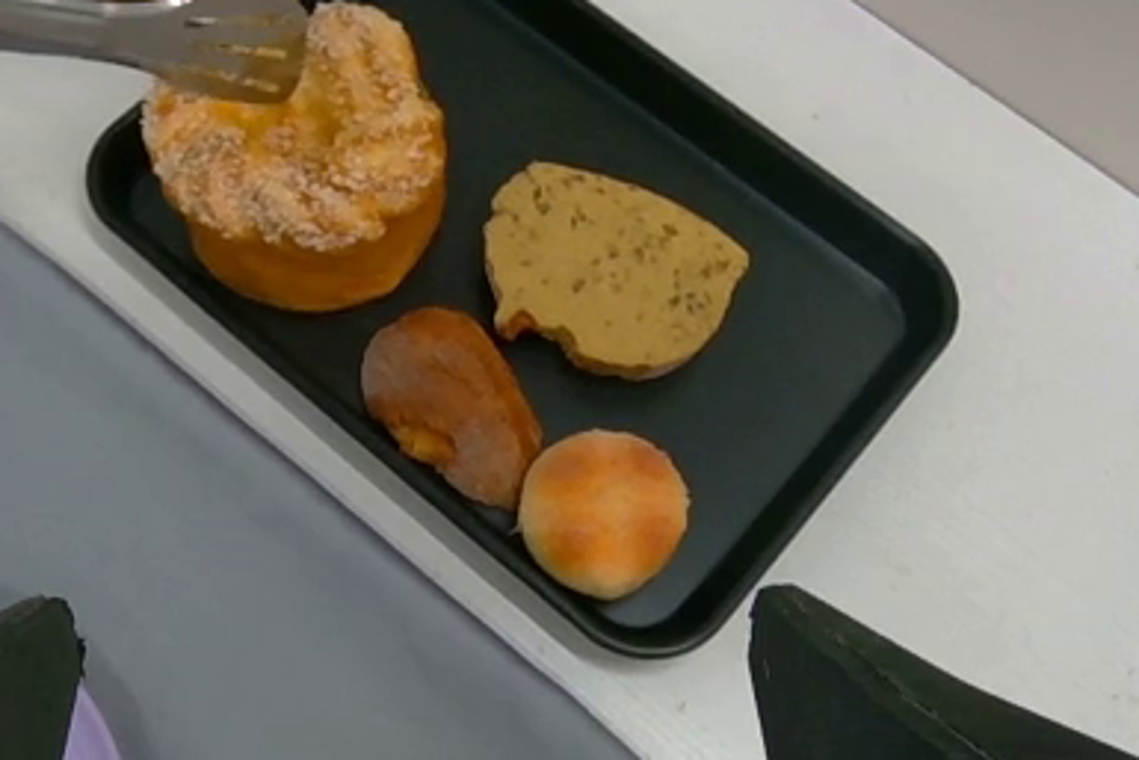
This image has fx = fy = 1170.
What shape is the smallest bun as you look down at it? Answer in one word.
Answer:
round
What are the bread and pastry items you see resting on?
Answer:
a dark tray
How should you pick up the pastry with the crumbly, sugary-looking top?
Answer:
Grip it gently around its smooth lower sides so the topping isn't crushed or knocked off.
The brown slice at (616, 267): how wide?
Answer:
11 cm
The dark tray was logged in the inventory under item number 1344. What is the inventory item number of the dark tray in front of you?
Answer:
The dark tray's inventory item number is 1344.
